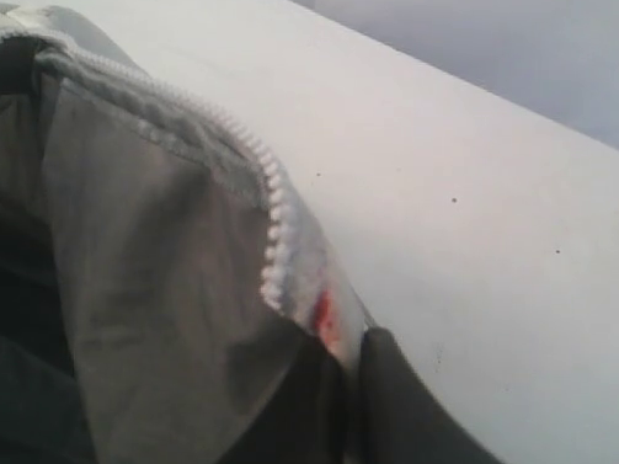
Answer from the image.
Need the closer of the spot at pixel (5, 321) and the spot at pixel (267, 456) to the camera.
the spot at pixel (267, 456)
How far away does the spot at pixel (318, 14) sit from the point where this was shot? Round it. Write numbers in words.
nineteen inches
In this image, which is closer: the spot at pixel (36, 384) or the spot at pixel (404, 428)?
the spot at pixel (404, 428)
I'd like to know the distance between the spot at pixel (299, 149) and the spot at pixel (318, 14). Round it. Write numbers in words.
five inches
Quick check: how far is the spot at pixel (267, 456) from the spot at pixel (36, 384)? Round it. Write numbers in words.
ten inches
How far does the spot at pixel (385, 30) sit from the spot at pixel (404, 428)? Round it. Write numbers in words.
eighteen inches
